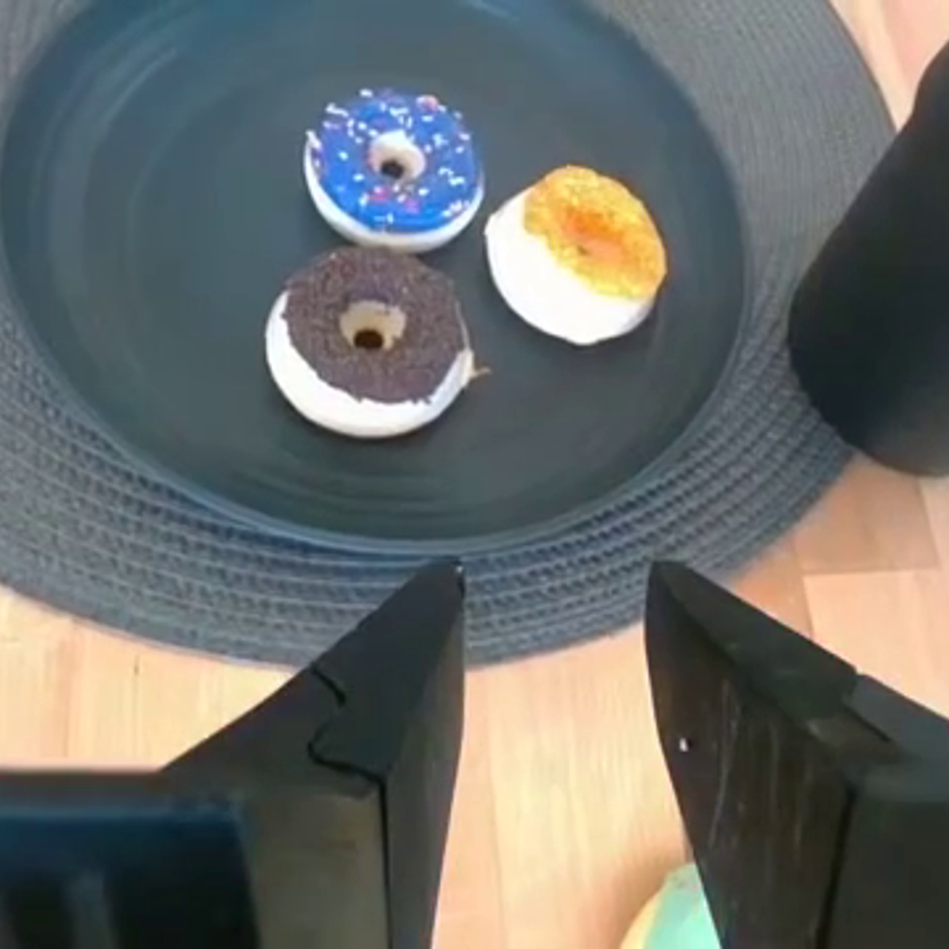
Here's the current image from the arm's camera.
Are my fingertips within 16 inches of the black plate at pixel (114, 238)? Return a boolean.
true
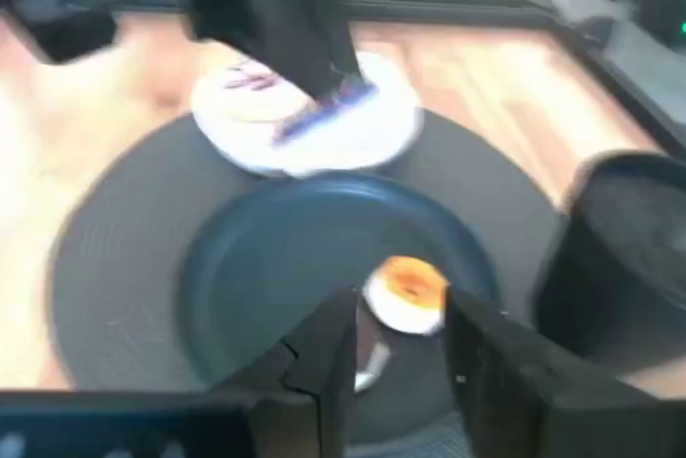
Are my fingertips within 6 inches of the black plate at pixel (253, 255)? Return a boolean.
false
